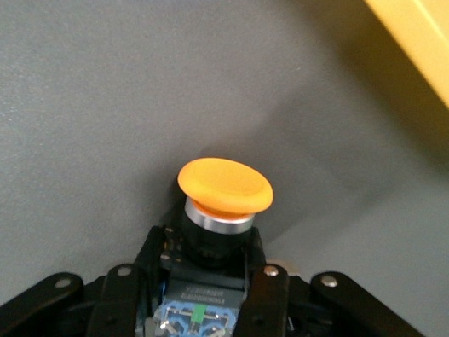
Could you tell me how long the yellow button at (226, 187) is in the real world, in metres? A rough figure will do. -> 0.04 metres
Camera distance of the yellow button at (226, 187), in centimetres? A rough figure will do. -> 13 centimetres
